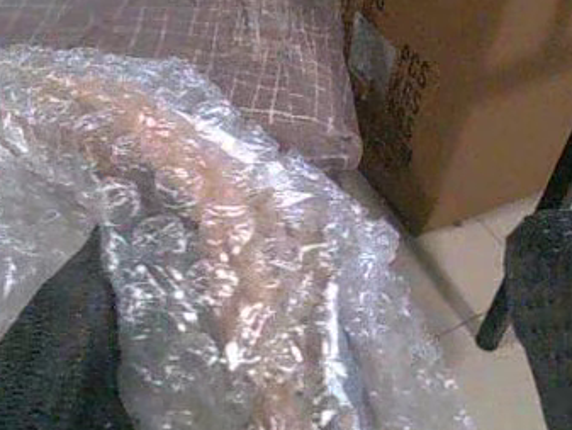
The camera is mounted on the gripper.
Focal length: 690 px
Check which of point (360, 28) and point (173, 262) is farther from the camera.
point (360, 28)
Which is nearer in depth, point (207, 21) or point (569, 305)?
point (569, 305)
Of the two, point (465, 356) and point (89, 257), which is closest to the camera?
point (89, 257)
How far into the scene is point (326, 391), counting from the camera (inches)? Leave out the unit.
3.0
